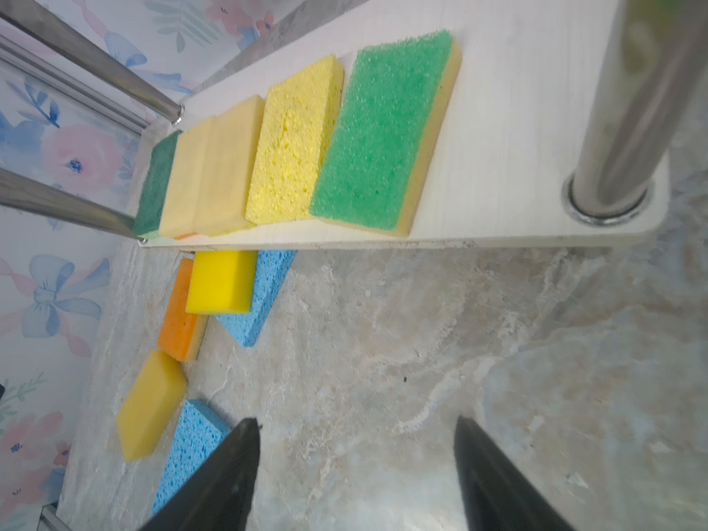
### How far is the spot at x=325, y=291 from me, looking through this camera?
11.4 inches.

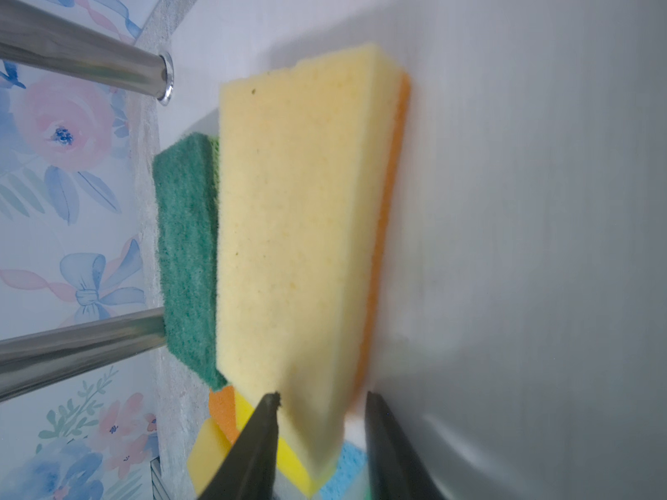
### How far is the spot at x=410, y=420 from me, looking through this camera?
3.5 inches.

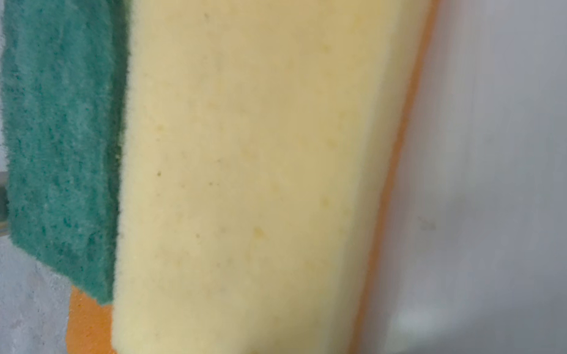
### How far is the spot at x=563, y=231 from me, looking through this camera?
2.8 inches.

